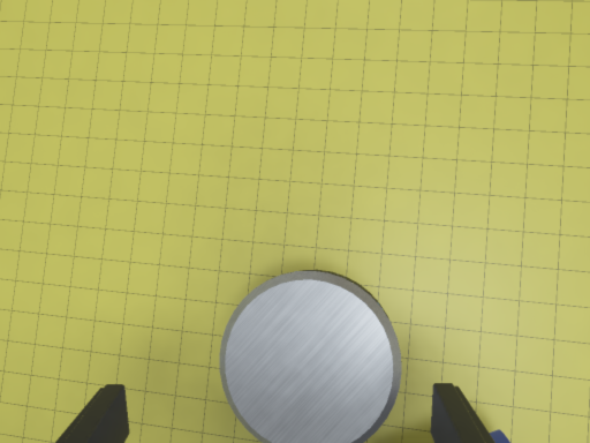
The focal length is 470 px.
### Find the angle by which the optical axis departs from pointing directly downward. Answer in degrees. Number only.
9

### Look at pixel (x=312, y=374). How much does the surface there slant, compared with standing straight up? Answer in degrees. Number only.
90

